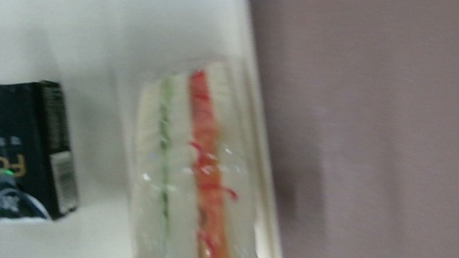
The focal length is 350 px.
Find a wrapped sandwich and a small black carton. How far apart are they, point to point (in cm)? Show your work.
Wrapped sandwich: pixel (196, 219), depth ≈ 12.6 cm
Small black carton: pixel (14, 149), depth ≈ 17.4 cm
Gap across the image ≈ 10.4 cm
Depth gap = 17.4 - 12.6 = 4.8 cm
Total distance = √(gap across the image² + depth gap²) = √(10.4² + 4.8²) = 11.5 cm
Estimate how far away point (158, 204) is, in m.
0.127
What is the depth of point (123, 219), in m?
0.210
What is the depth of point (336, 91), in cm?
21.0
